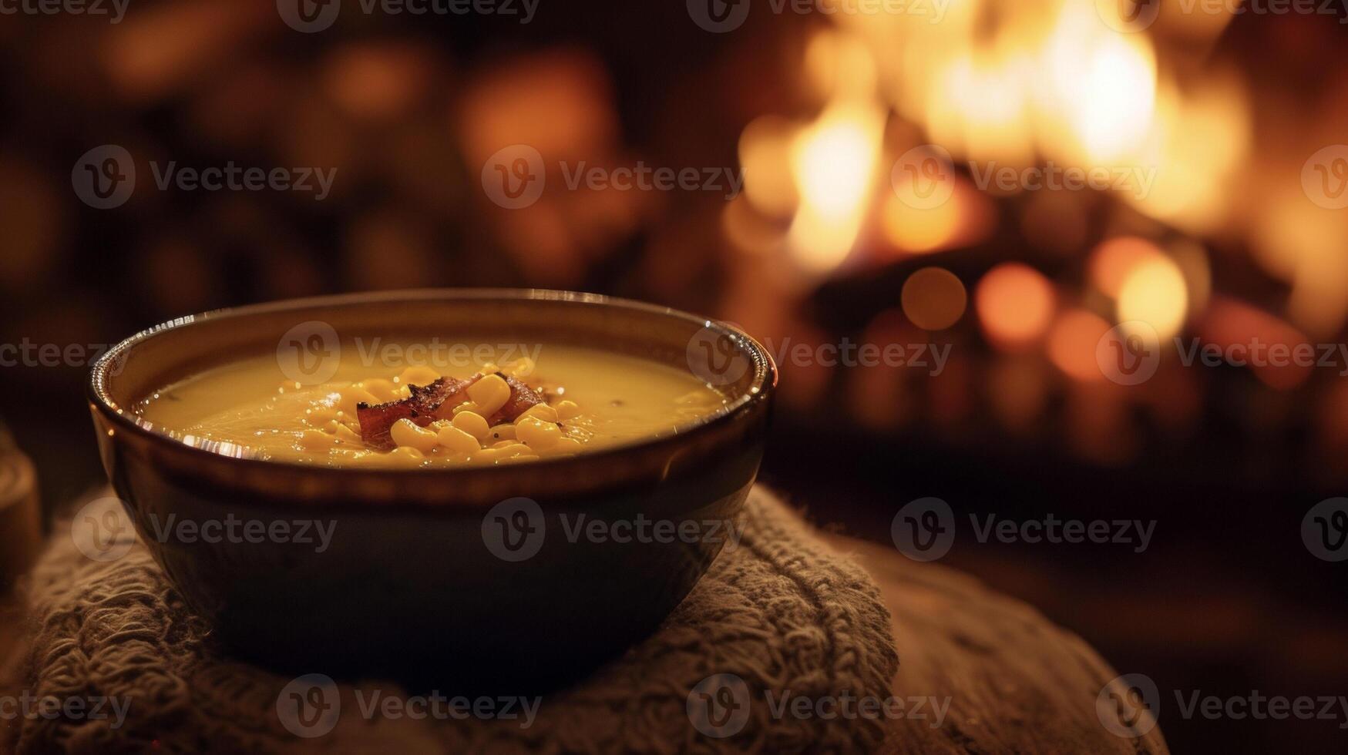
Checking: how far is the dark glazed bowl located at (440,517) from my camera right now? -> 31 centimetres.
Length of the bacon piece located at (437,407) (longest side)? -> 4 centimetres.
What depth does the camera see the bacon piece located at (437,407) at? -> 37 centimetres.
